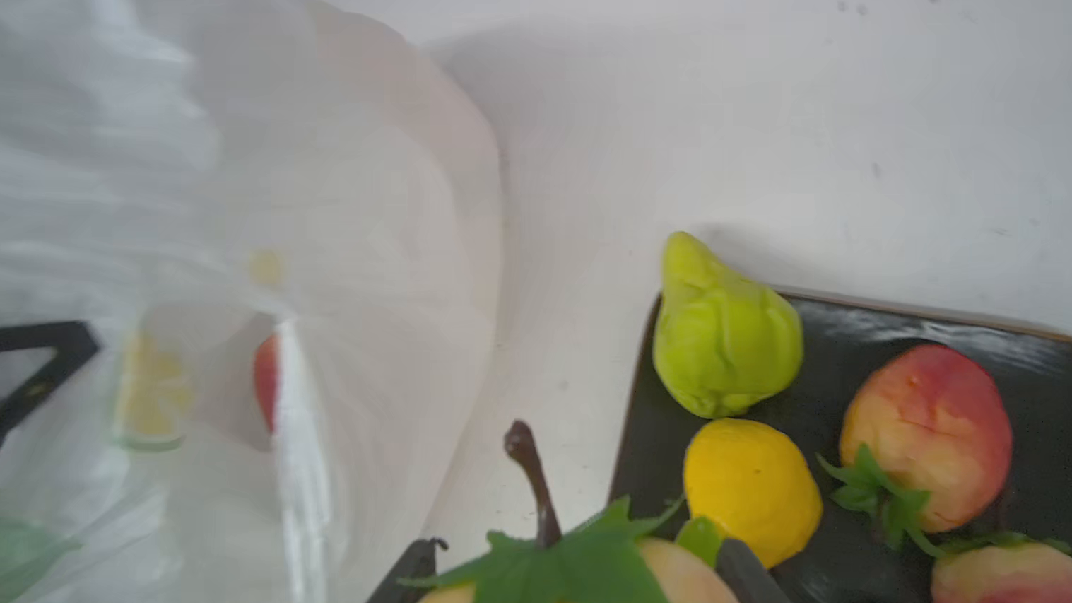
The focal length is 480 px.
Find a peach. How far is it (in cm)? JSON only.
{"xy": [927, 412], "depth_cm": 18.1}
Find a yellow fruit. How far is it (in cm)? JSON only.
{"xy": [748, 477], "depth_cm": 18.9}
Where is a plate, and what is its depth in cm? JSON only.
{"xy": [1068, 498], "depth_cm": 18.3}
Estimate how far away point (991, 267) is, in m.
0.23
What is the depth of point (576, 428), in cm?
27.4
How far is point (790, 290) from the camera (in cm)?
25.9
